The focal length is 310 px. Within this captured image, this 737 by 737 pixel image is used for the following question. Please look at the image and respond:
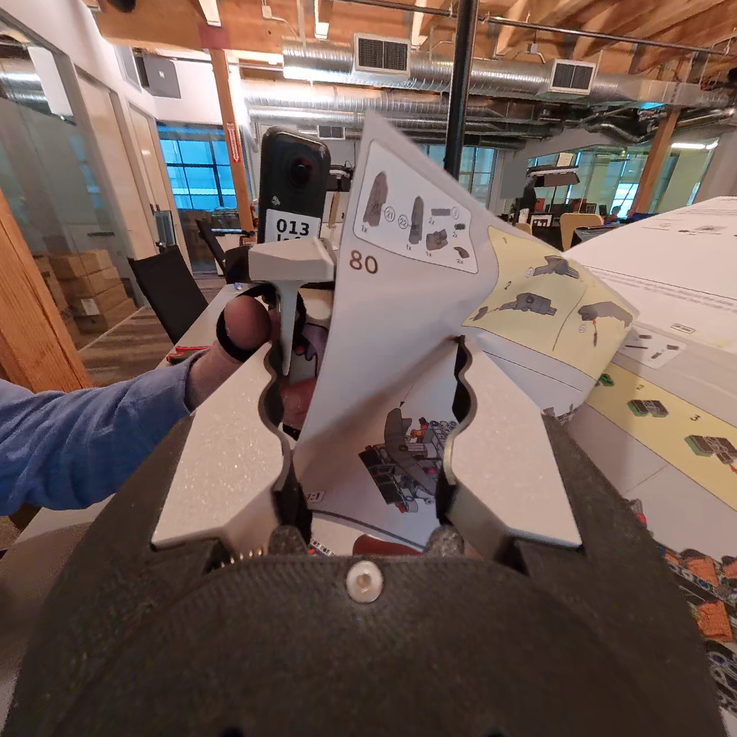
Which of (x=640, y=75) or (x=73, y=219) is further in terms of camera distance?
(x=640, y=75)

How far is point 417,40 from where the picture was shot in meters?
3.968

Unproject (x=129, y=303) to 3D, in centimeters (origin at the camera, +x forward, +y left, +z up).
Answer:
(365.6, 282.5, 76.9)

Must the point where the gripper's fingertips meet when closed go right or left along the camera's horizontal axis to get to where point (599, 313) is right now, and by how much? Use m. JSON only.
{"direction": "right", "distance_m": 0.131}

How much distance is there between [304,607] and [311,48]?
5144mm

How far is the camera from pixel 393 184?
4.14 inches

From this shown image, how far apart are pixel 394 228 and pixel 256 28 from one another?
18.677 feet

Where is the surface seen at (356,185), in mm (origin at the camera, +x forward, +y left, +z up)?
(100, 4, 59)

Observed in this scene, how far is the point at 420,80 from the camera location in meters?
3.978

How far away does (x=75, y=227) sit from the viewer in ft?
9.676

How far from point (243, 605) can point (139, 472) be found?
43mm

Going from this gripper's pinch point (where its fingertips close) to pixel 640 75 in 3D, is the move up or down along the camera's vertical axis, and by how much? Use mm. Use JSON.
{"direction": "up", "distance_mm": 4513}

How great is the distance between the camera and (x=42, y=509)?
1.423ft

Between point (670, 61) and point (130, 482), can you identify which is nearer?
point (130, 482)

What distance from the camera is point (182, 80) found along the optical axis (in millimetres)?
4806

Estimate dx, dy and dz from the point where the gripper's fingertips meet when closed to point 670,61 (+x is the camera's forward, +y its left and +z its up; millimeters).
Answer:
(4565, -4605, 4673)

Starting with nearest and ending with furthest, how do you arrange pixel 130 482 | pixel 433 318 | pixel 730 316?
pixel 130 482
pixel 433 318
pixel 730 316

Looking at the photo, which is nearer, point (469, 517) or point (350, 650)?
point (350, 650)

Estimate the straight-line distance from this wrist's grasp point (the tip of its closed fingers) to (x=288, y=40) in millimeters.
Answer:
5050

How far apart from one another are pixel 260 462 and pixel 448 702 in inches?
2.11

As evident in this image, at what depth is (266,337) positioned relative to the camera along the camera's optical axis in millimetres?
170

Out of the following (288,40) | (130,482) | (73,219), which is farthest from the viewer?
(288,40)

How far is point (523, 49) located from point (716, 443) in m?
6.586

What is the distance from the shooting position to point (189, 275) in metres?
1.321

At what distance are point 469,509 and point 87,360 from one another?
11.407ft

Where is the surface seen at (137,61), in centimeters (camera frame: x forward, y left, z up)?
(440.6, 328.5, 437.9)

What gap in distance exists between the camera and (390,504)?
150 mm
